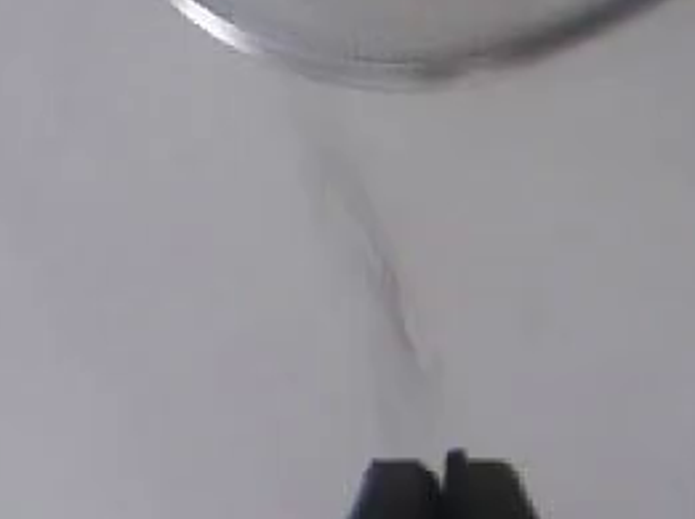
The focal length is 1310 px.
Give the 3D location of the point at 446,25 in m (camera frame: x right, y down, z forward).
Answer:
(0.030, -0.072, 0.401)

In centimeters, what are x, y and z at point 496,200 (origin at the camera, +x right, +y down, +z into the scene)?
(4.5, -1.8, 39.5)

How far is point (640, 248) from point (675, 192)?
20 mm

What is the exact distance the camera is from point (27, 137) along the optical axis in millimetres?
410

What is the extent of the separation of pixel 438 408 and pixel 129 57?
0.144 m

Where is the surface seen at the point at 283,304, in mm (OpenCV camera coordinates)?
(-19, 14, 397)

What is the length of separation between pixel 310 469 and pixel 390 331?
0.154ft

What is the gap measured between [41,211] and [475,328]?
137 mm

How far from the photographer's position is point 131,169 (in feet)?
1.331

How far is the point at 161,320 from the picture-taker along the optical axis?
40.0 centimetres

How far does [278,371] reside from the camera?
39.5cm

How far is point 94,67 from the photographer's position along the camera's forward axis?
1.346 ft

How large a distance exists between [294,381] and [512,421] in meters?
0.066

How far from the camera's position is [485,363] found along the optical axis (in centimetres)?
39.0

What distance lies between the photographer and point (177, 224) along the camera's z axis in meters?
0.403

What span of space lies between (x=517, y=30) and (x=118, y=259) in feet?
0.461

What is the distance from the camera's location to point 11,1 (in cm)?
41.4

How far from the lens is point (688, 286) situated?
15.21 inches
